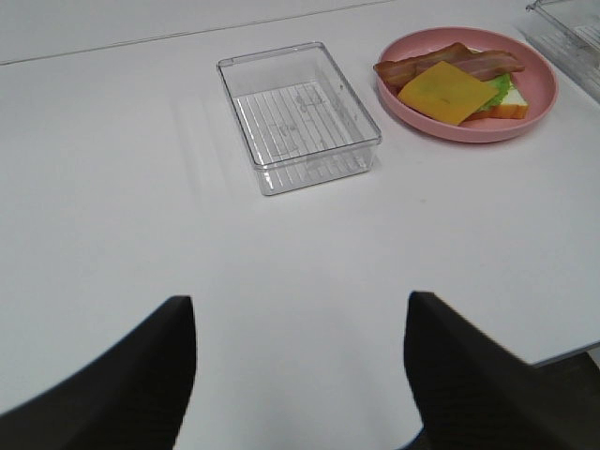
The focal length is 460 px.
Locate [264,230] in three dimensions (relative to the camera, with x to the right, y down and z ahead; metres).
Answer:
(-0.033, 0.025, 0.447)

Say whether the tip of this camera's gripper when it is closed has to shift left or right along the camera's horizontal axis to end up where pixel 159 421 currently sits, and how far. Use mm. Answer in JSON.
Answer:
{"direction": "left", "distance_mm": 28}

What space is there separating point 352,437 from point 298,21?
0.579 m

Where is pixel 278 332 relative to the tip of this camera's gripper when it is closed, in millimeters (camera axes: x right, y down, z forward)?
(-16, 73, 258)

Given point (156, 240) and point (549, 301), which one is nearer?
point (549, 301)

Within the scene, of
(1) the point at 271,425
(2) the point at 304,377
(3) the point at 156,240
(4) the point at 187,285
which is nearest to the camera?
(1) the point at 271,425

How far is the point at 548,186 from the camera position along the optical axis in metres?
0.481

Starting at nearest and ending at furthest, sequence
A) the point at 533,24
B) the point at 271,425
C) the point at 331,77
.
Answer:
the point at 271,425 < the point at 331,77 < the point at 533,24

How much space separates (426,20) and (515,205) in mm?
364

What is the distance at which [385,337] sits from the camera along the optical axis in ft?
1.230

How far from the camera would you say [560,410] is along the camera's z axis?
6.8 cm

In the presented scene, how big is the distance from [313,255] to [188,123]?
0.239 m

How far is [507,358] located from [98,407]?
70mm

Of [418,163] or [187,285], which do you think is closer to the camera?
[187,285]

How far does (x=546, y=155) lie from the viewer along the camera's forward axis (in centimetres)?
50.9

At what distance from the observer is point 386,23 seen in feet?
2.273

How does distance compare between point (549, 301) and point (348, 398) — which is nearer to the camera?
point (348, 398)

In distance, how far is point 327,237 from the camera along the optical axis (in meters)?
0.440

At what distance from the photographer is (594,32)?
65.6cm

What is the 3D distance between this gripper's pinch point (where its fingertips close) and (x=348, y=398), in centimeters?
25.3

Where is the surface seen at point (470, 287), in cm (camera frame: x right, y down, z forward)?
(14.9, 7.2, 40.4)

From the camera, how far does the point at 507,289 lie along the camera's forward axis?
1.322ft

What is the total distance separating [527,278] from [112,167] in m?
0.426

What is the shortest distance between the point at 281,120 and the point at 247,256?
0.196m

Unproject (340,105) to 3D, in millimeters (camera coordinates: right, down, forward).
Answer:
(50, -117, 547)

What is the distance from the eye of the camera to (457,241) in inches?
17.17

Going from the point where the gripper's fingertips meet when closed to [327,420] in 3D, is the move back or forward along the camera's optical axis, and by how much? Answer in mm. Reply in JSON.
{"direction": "forward", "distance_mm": 214}
